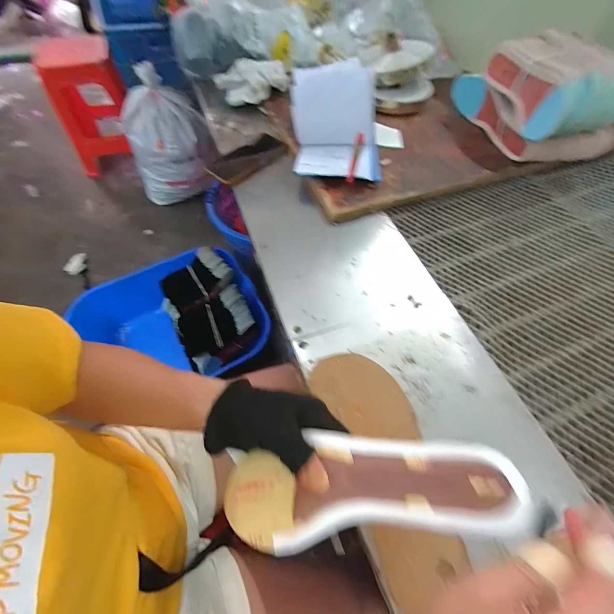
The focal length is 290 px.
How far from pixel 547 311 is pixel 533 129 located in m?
0.321

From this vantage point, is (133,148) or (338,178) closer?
(338,178)

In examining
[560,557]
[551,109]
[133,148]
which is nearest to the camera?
[560,557]

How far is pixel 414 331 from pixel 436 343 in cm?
3.2

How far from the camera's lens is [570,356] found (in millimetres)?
410

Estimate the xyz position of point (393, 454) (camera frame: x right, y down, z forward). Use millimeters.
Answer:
(66, 112, 222)

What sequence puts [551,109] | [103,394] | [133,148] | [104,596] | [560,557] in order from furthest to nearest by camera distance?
1. [133,148]
2. [551,109]
3. [103,394]
4. [104,596]
5. [560,557]

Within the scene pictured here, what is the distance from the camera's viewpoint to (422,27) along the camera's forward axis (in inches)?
27.51

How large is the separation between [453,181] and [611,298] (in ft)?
1.026

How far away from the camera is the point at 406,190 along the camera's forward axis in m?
0.526

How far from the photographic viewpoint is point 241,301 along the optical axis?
961 mm

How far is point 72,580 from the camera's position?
19.5cm

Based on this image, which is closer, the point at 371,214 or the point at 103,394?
the point at 103,394

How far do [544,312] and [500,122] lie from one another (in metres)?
0.399

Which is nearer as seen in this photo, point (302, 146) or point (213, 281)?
point (302, 146)

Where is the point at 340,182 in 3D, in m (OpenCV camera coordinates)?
(0.059, -0.219, 0.513)

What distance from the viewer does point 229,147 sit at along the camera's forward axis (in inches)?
28.35

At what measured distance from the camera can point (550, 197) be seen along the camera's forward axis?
0.565 metres

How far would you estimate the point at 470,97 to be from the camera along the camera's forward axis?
605 mm

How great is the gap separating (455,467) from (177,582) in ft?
1.084

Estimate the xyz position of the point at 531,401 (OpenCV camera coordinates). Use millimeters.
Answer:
(288, 121, 374)

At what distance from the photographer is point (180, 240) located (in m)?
1.402

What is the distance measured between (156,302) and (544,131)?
1.145 meters
